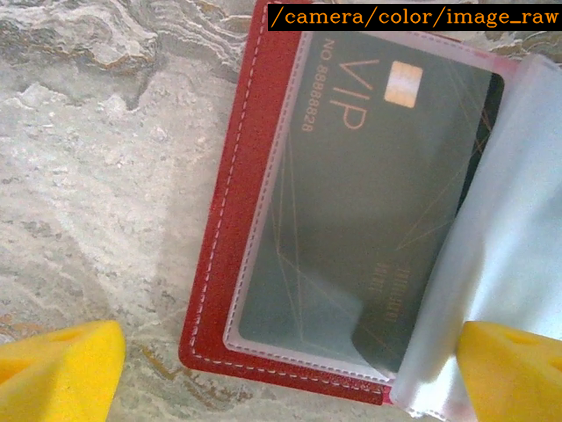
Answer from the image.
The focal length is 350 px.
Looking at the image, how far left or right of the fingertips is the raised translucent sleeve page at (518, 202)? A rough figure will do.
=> Right by 6 centimetres
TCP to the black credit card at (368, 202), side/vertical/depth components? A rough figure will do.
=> Right by 2 centimetres / up by 3 centimetres / forward by 2 centimetres
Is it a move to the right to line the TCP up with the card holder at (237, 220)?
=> No
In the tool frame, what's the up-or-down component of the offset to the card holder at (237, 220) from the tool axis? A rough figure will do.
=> Up by 3 centimetres
